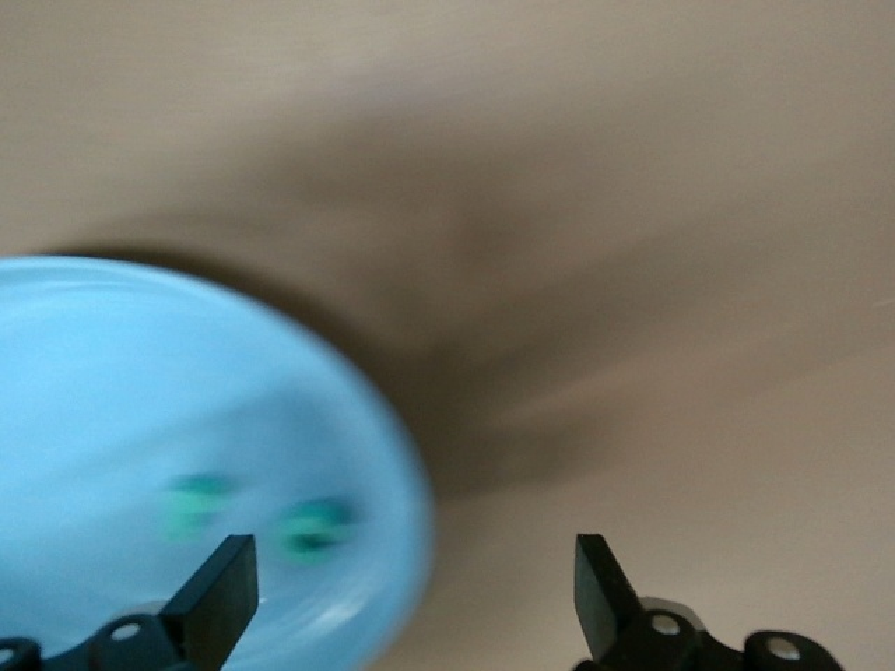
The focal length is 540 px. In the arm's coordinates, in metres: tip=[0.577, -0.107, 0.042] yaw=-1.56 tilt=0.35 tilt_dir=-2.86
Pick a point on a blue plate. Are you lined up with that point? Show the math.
Blue plate: at (84, 364)
Where the gripper would land: (414, 488)
Error right in the picture ~ -0.104 m
Error up in the picture ~ 0.047 m
Picture right, in the arm's axes = (cos(yaw), sin(yaw)) = (cos(-1.56), sin(-1.56)) = (0.011, -1.000)
Picture up, in the arm's axes = (-sin(yaw), cos(yaw)) = (1.000, 0.011)
Move = error right * picture right + error up * picture up = -0.104 * (0.011, -1.000) + 0.047 * (1.000, 0.011) = (0.046, 0.105) m
Target = tip + move = (0.577, -0.107) + (0.046, 0.105) = (0.623, -0.002) m
Distance to move = sqrt(0.046**2 + 0.105**2) = 0.115 m
Lined up (within 0.02 m)? 0.115 >= 0.02, so no
